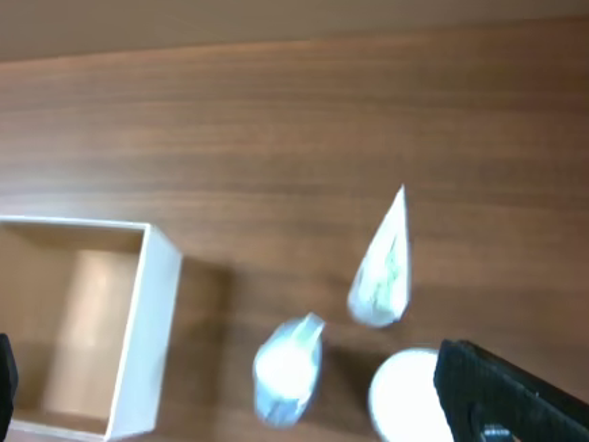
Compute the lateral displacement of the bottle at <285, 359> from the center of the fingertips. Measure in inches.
Best guess: 1.2 in to the right.
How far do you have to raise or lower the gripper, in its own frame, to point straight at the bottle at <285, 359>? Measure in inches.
Move the gripper 5.7 in down.
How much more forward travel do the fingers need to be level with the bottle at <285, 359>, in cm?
Something like 14.4 cm.
